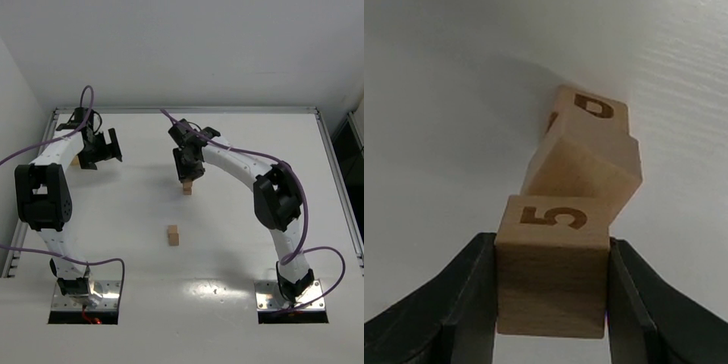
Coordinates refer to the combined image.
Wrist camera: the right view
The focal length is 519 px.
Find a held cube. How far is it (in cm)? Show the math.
Position in the image: (549, 297)
Edges: (549, 335), (554, 197)
Size in the image = sqrt((554 - 549)^2 + (335 - 197)^2) = 138 px
Real size ≈ 3.8 cm
Depth = focal length * real size / size in the image = 519 * 3.8 / 138 = 14.3 cm
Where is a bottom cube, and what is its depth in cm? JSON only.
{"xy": [593, 110], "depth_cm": 19.8}
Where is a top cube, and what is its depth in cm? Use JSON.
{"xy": [588, 164], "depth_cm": 16.2}
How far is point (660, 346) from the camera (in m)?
0.072
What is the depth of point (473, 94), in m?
0.216
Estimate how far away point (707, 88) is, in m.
0.206
